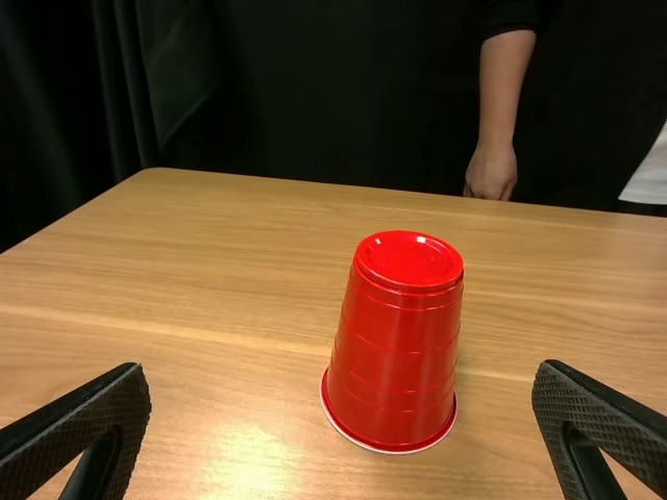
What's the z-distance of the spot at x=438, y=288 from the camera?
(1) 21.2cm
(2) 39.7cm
(1)
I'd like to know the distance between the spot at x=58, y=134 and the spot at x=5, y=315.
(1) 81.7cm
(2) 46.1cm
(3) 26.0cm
(2)
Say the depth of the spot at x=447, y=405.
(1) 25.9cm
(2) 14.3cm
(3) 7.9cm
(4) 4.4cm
(1)
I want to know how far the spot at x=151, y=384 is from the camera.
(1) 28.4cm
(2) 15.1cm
(1)
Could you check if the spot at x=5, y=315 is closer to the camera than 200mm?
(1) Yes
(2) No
(2)
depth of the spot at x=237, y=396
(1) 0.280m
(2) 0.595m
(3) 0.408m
(1)
